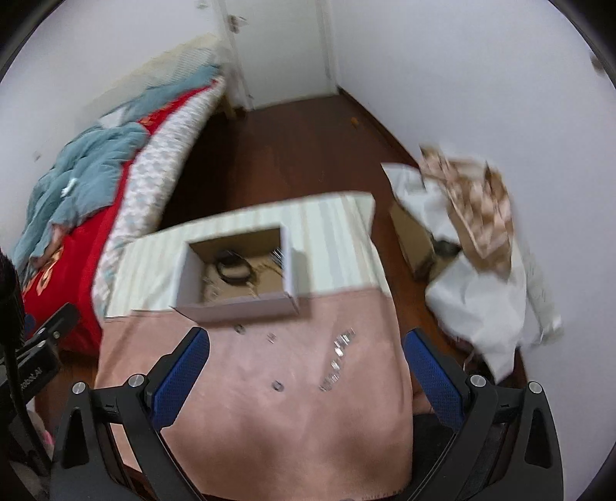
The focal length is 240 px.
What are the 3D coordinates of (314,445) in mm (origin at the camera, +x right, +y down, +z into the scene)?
(11, 240, 244)

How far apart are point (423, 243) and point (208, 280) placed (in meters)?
0.62

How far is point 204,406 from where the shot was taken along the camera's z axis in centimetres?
28.6

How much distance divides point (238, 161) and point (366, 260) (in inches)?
52.09

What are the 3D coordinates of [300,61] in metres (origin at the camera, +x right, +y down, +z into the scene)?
(-0.056, -1.829, 1.588)

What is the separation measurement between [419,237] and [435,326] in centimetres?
31.7

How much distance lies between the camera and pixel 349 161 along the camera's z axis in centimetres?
125.5

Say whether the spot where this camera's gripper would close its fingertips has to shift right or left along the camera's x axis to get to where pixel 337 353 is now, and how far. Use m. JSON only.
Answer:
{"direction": "right", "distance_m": 0.042}

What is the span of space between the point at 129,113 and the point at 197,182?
1.11 metres

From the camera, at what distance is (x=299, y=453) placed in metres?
0.24

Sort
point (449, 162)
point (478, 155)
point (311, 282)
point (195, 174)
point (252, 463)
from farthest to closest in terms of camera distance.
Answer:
point (195, 174) > point (449, 162) > point (478, 155) > point (311, 282) > point (252, 463)

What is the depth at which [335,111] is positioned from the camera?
1.67 meters

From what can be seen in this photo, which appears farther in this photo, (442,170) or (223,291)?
(442,170)

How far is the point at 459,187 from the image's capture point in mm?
675

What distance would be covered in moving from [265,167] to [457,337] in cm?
128.8

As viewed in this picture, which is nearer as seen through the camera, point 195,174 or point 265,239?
point 265,239

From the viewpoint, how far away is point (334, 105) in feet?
5.76

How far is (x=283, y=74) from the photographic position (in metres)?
1.69

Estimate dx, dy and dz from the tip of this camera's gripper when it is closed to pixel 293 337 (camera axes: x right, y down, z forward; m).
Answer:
(-0.019, 0.073, 0.204)

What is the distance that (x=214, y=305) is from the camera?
302 mm

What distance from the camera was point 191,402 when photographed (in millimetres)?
289

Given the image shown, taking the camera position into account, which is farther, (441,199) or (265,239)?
(441,199)

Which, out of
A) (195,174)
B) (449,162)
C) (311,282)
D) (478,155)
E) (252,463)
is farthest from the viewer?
(195,174)

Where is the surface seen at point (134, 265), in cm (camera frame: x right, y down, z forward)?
(-40.7, 0.8, 45.5)

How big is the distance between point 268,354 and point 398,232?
68.4 centimetres

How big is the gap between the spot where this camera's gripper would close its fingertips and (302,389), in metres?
0.21

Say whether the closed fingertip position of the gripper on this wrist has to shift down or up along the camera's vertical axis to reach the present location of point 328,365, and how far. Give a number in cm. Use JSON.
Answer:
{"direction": "down", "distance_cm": 10.5}
